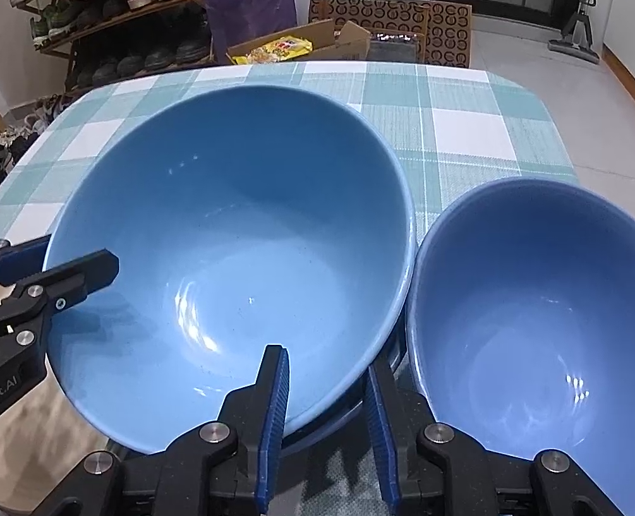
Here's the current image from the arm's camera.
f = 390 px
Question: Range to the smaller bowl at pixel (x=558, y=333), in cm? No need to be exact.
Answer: about 20 centimeters

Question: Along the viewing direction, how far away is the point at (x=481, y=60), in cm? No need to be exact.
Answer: about 132 centimeters

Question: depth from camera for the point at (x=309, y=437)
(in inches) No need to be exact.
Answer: about 5 inches

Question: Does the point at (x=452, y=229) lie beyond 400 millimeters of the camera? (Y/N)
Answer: N

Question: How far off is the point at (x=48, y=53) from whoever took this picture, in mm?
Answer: about 1018 millimeters

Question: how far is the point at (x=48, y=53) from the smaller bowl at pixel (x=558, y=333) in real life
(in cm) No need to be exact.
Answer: about 160 centimeters

